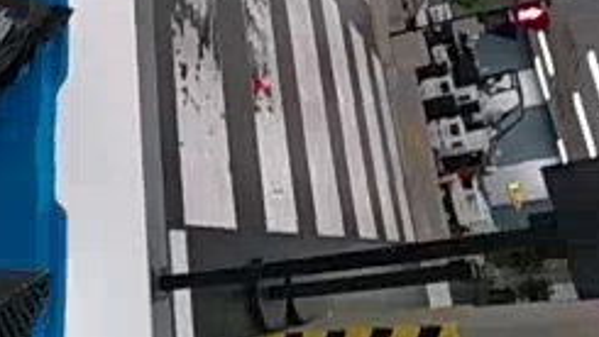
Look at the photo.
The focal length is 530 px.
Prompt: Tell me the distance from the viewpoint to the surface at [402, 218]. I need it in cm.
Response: 581.2 cm

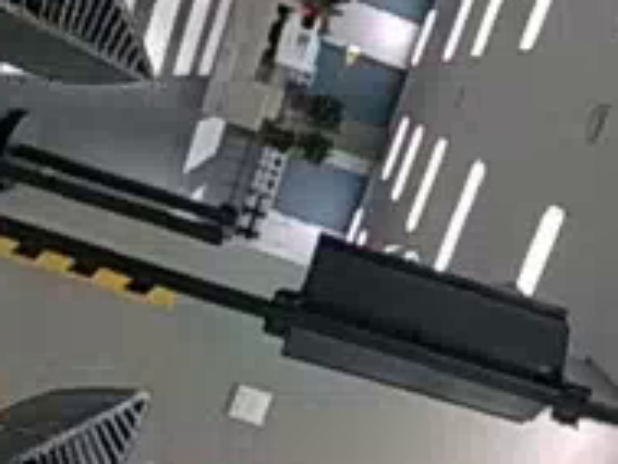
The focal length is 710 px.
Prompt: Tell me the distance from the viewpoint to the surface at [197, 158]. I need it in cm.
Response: 710.4 cm

